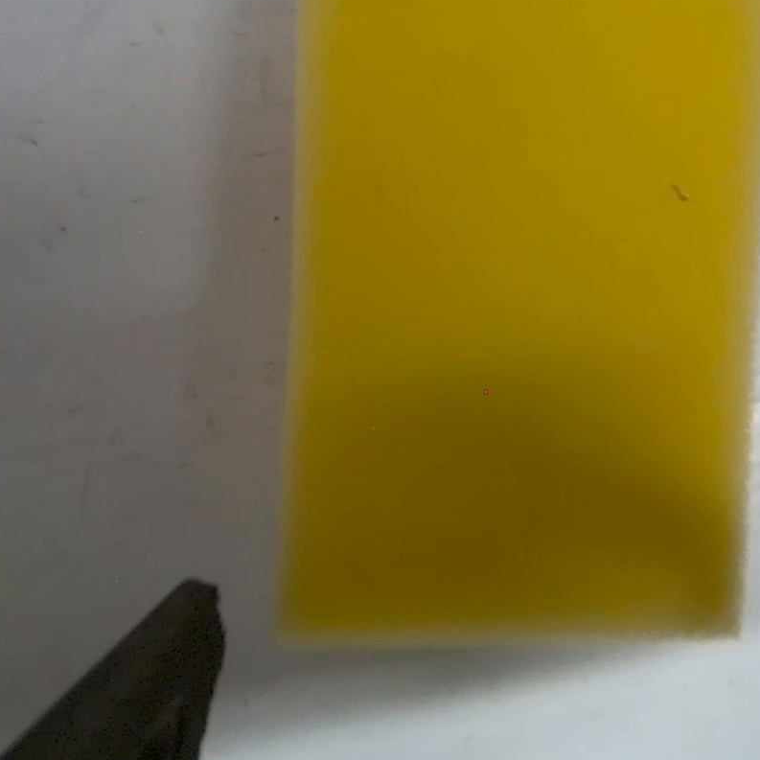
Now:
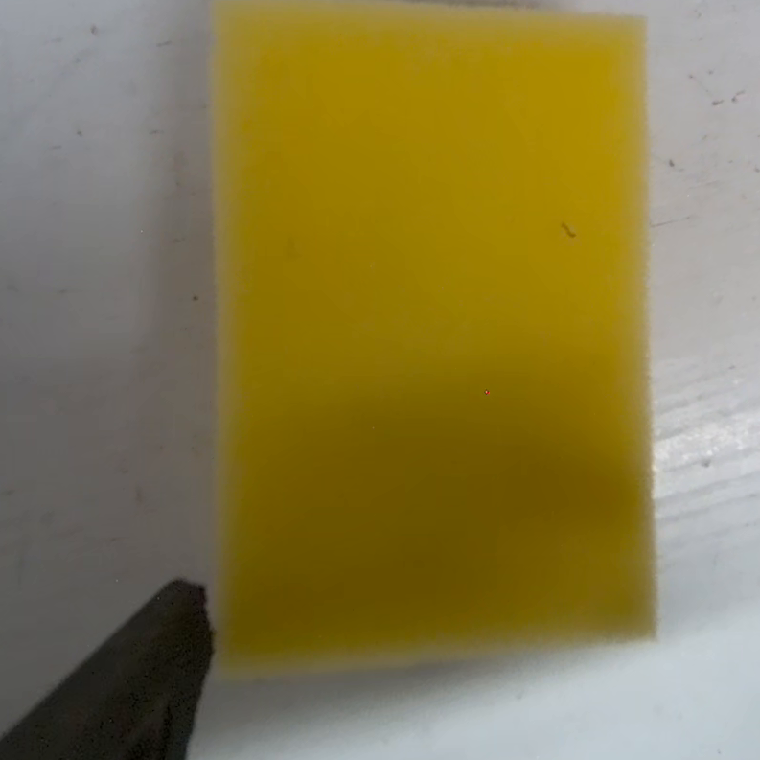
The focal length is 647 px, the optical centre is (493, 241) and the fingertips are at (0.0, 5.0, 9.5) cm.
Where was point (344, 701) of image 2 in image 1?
[393, 670]
